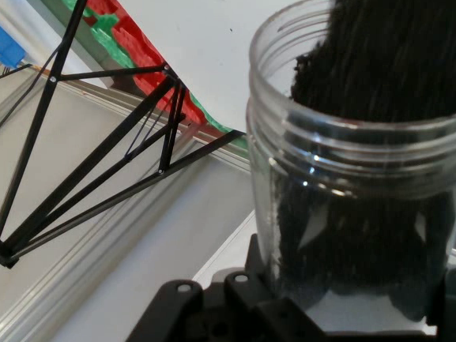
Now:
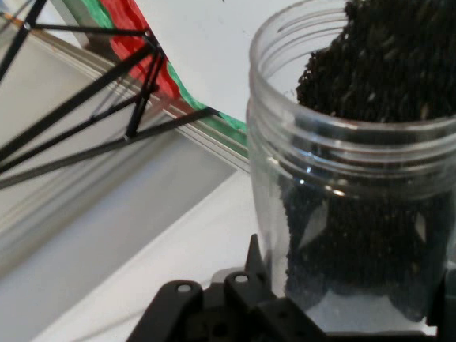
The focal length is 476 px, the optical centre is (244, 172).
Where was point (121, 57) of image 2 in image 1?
[146, 92]
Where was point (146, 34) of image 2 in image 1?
[165, 68]
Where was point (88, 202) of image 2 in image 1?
[135, 237]
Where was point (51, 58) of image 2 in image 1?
[82, 102]
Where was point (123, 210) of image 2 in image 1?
[169, 240]
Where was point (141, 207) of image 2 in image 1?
[185, 235]
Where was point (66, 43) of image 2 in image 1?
[93, 86]
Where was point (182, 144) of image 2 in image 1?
[216, 167]
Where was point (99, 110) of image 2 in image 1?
[133, 147]
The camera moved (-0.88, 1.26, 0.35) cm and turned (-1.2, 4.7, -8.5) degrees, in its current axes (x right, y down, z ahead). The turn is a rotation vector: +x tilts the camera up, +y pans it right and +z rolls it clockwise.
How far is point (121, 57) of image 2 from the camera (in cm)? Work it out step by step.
In image 1: (146, 92)
Lens distortion: small
Without the rotation = (146, 92) rotated by (1.2, -4.7, 8.5) degrees = (118, 63)
Disparity in y = 63 − 57 = 6 px, too small to triangulate
Depth by eye ≈ 116.2 cm
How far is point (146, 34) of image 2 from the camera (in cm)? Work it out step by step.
In image 1: (165, 68)
Lens distortion: small
Without the rotation = (165, 68) rotated by (1.2, -4.7, 8.5) degrees = (141, 42)
Disparity in y = 42 − 34 = 8 px, too small to triangulate
Depth by eye ≈ 86.6 cm
